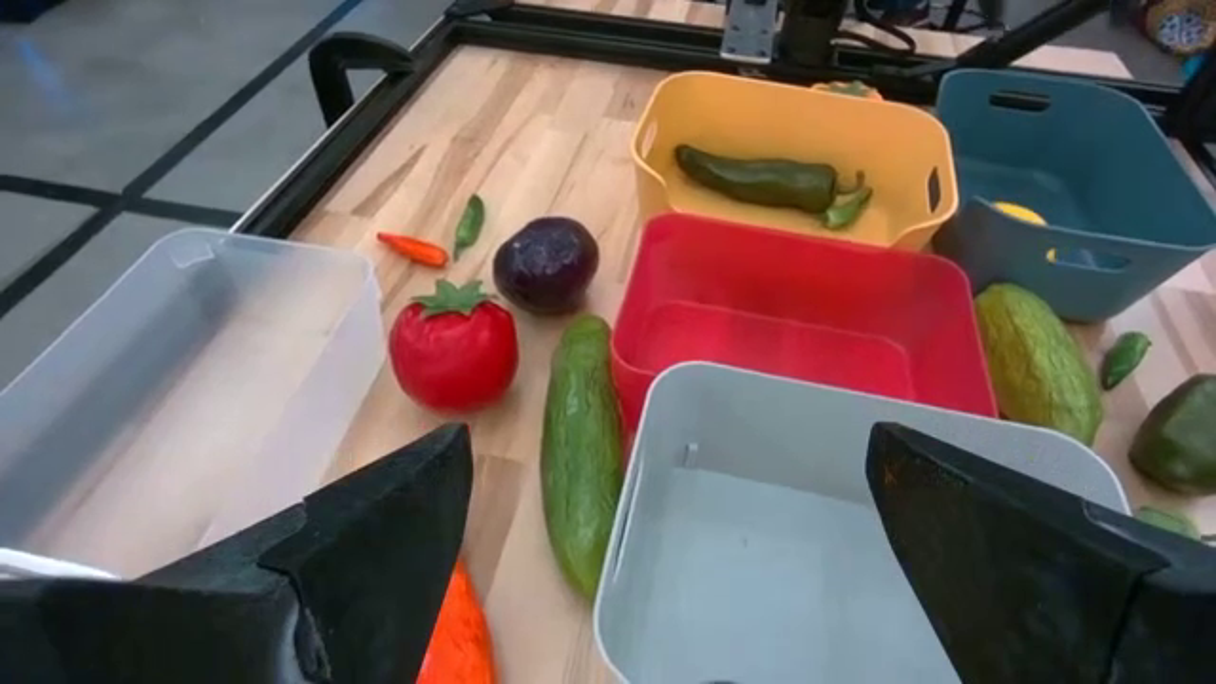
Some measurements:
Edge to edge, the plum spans 0.06 metres.
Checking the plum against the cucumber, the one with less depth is the cucumber.
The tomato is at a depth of 0.31 metres.
